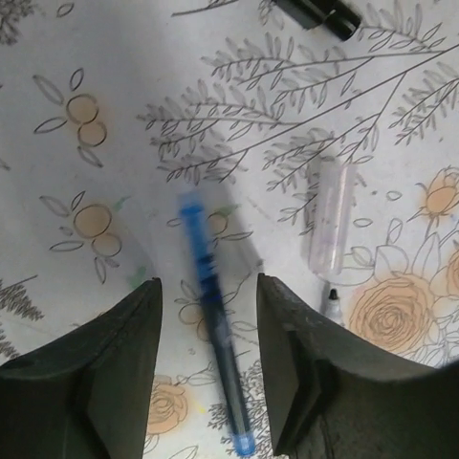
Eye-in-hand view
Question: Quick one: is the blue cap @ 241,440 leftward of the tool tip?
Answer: No

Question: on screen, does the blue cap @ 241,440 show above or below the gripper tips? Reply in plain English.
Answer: In the photo, the blue cap @ 241,440 is below the gripper tips.

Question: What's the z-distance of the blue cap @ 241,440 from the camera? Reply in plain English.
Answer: 17.8 cm or so.

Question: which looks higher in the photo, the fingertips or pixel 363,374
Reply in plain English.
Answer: The fingertips are higher in the photo.

